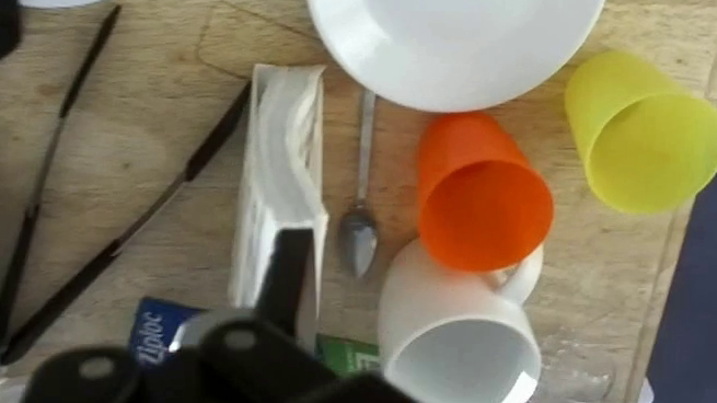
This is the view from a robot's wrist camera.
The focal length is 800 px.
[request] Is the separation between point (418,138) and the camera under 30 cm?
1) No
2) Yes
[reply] 1) No
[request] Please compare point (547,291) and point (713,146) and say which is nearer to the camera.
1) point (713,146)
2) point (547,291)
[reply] 1) point (713,146)
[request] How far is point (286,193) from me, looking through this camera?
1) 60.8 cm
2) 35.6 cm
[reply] 2) 35.6 cm
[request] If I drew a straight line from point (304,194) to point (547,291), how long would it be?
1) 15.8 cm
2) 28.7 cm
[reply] 2) 28.7 cm
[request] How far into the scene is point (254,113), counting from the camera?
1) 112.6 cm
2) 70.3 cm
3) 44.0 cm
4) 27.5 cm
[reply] 3) 44.0 cm
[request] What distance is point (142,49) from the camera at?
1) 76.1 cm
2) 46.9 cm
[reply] 2) 46.9 cm
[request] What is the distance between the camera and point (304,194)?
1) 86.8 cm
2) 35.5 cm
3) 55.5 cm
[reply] 2) 35.5 cm
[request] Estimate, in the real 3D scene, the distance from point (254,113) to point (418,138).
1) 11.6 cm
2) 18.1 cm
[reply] 1) 11.6 cm
